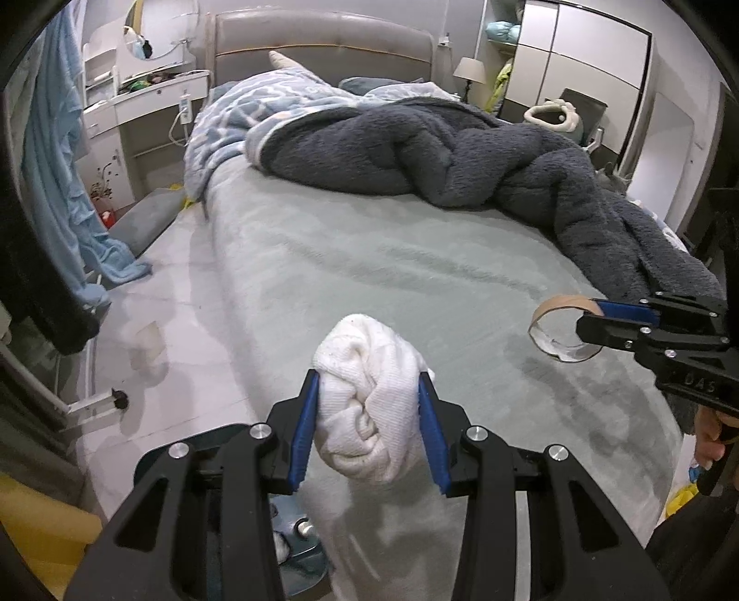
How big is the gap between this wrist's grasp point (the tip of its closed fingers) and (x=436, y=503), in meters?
0.096

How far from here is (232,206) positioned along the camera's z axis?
0.386 m

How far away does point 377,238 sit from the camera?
311mm

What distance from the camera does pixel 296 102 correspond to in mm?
508

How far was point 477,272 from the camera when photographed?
0.946 feet

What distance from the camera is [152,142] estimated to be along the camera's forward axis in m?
1.033

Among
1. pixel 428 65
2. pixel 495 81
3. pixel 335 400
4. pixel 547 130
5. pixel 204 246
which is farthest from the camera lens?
pixel 495 81

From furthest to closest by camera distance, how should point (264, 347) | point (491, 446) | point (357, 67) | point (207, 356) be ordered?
point (357, 67) > point (207, 356) > point (264, 347) > point (491, 446)

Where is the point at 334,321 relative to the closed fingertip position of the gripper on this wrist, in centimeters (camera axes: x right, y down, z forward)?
(-2.7, -2.3, 10.3)

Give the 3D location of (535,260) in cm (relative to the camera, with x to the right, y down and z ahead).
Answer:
(22.5, -6.2, 32.8)

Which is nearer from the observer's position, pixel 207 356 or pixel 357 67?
pixel 207 356

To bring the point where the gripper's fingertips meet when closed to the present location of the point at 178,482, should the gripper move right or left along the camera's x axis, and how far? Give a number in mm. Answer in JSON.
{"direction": "left", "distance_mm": 48}

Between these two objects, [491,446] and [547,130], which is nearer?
[491,446]

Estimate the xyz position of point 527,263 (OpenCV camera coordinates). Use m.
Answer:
(0.203, -0.054, 0.316)

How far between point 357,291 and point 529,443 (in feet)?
0.632

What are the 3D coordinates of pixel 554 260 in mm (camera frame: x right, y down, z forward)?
(266, -65, 337)

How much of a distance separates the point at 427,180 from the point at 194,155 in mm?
593

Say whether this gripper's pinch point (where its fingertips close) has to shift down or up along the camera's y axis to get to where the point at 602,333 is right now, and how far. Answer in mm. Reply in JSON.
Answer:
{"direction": "up", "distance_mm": 19}

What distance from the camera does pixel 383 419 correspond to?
0.322 feet

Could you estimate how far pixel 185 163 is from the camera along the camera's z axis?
1.921 feet

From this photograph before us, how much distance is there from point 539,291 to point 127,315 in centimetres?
109.1

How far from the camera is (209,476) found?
60 millimetres

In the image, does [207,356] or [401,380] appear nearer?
[401,380]

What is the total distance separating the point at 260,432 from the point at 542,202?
449 mm

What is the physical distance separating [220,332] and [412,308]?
0.662 metres

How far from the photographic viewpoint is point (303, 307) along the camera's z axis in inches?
9.69

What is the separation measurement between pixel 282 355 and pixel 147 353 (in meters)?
0.704
